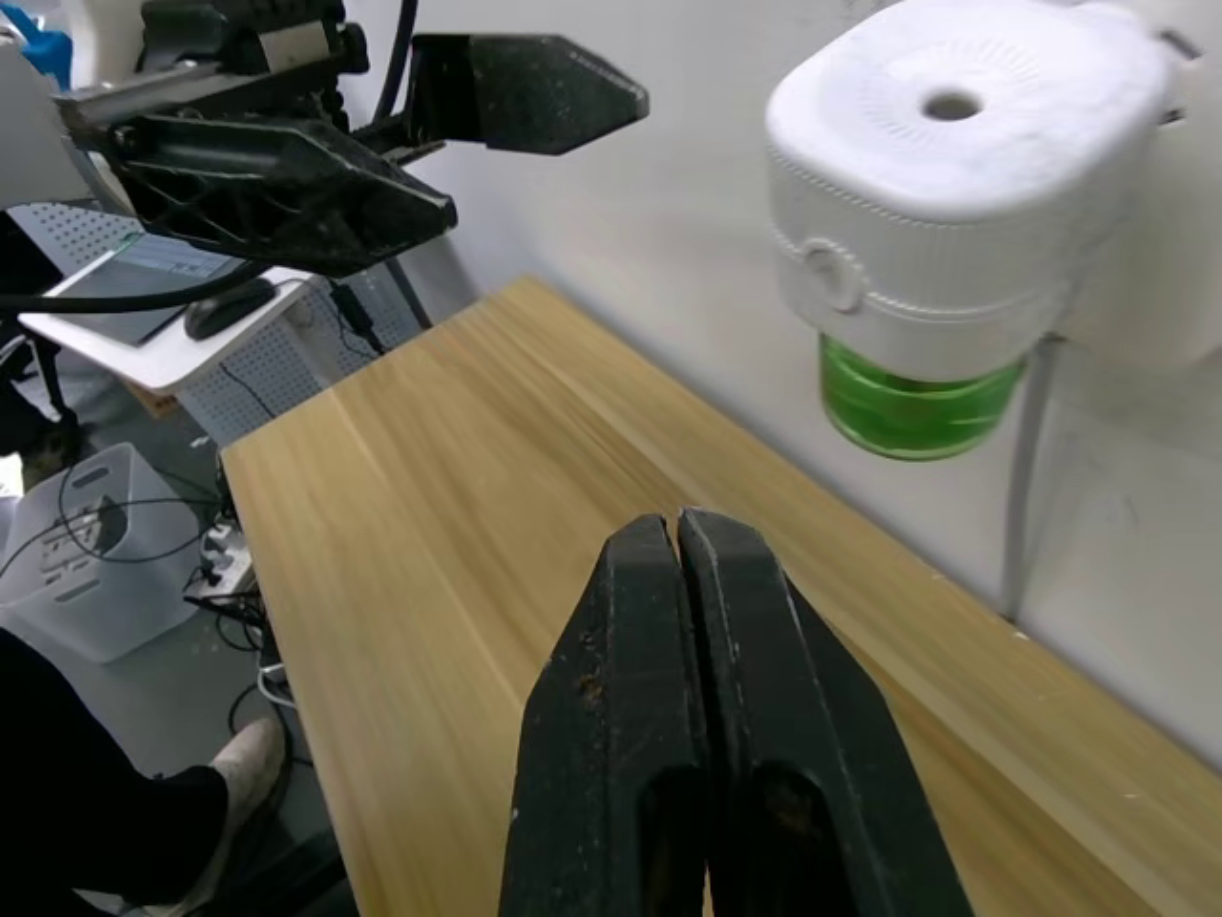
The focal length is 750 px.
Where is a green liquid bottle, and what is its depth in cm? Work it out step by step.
Position in the image: (902, 419)
Edges: (823, 392), (1001, 416)
Size in pixels = √((1001 - 823)² + (416 - 392)²) = 180 px
Actual size ≈ 4.1 cm
Distance from the camera = focal length × actual size / size in pixels = 750 × 4.1 / 180 = 17.1 cm
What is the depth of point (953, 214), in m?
0.117
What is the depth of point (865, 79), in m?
0.137
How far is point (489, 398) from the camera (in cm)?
56.4
